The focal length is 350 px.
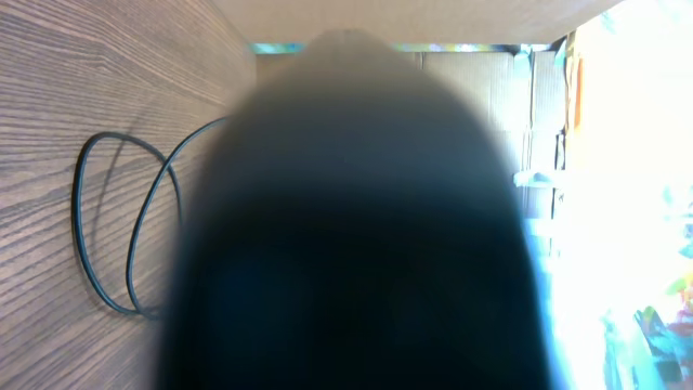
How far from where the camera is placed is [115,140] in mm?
323

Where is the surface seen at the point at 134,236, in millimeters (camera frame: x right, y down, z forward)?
(-189, 36, 311)

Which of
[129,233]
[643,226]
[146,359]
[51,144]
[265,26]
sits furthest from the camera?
[643,226]

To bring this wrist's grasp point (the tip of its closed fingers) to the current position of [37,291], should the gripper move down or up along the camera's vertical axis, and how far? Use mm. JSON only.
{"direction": "down", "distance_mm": 31}

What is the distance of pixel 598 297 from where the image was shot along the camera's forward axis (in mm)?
1049

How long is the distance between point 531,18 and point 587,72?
33.0cm

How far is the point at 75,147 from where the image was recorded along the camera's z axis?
272 mm

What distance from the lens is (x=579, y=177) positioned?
97.7cm

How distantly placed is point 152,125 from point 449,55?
785 millimetres

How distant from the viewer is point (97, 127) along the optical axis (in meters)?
0.300

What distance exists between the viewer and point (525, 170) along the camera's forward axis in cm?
97.8

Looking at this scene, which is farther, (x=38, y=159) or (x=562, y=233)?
(x=562, y=233)

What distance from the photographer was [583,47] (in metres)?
0.928

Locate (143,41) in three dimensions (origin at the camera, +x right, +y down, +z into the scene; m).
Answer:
(-0.219, -0.166, 0.375)

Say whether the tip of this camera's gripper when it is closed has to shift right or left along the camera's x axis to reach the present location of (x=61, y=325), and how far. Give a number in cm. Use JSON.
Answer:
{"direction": "left", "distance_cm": 20.7}

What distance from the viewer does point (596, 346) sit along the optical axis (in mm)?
1081

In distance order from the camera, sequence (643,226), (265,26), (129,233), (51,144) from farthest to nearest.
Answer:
(643,226) → (265,26) → (129,233) → (51,144)

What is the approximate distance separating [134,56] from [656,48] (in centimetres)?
121.8

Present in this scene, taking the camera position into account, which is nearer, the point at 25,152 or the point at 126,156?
the point at 25,152

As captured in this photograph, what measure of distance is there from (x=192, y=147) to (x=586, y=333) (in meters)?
1.221

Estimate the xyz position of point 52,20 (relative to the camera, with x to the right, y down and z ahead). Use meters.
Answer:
(-0.216, -0.129, 0.255)

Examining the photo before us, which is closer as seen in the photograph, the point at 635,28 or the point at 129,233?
the point at 129,233

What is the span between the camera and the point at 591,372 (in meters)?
1.098

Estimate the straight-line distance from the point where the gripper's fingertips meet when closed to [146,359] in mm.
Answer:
365

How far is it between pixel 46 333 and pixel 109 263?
7.6 centimetres

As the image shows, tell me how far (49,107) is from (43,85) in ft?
0.051

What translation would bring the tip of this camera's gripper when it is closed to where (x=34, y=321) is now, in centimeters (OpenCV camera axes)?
(-20.7, 4.9, 13.5)
